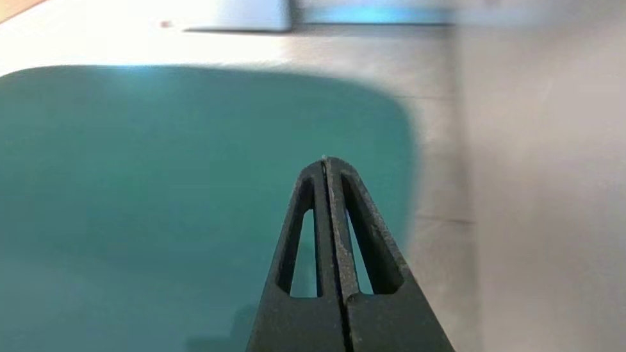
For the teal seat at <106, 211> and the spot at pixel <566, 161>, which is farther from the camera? the spot at pixel <566, 161>
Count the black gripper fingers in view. There are two black gripper fingers.
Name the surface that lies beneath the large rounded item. The teal item is above a pale grey floor.
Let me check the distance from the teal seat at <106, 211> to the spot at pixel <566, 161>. 46.1 cm
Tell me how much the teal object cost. Can't tell from the photo.
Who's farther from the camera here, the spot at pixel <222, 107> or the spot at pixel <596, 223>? the spot at pixel <596, 223>
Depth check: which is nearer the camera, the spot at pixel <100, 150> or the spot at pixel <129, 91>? the spot at pixel <100, 150>
